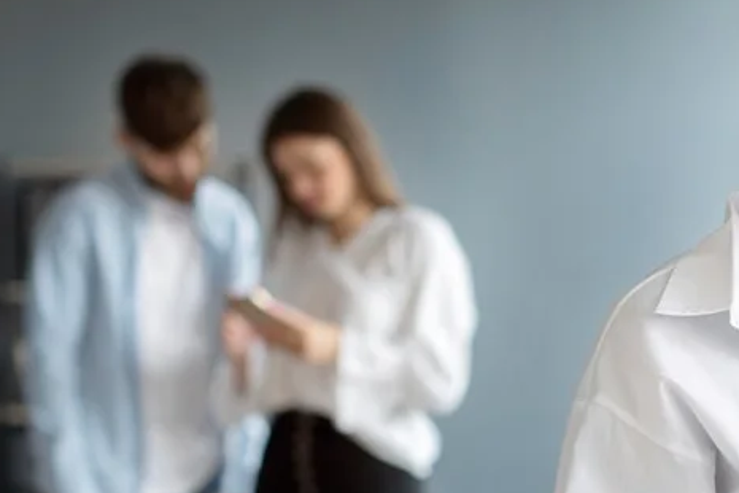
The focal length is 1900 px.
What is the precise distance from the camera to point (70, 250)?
3966 mm

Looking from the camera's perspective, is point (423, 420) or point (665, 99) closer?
point (423, 420)

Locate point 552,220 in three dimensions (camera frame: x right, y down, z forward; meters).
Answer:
(0.69, -0.10, 7.20)

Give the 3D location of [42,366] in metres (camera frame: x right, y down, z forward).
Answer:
(-0.66, 0.24, 3.91)

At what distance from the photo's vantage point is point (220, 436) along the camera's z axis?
4.09m

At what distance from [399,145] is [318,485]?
3.51 meters

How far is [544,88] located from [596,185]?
417 mm

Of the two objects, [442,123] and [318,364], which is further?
[442,123]

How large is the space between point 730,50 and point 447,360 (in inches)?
153

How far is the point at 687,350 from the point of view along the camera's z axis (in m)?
1.43

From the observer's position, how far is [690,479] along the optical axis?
1400 millimetres

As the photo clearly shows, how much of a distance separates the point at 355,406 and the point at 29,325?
71cm

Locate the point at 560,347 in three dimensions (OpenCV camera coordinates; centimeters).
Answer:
(72, 38, 718)

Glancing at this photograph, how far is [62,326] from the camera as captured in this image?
12.9 feet

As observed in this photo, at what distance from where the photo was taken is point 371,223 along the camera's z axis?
3928 mm

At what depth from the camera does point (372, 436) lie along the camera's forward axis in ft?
12.3

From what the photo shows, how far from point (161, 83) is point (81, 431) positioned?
28.7 inches

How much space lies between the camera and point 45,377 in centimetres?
390

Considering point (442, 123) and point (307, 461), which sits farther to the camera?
point (442, 123)

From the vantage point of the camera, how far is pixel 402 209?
3.92 metres

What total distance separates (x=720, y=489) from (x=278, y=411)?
2460 mm
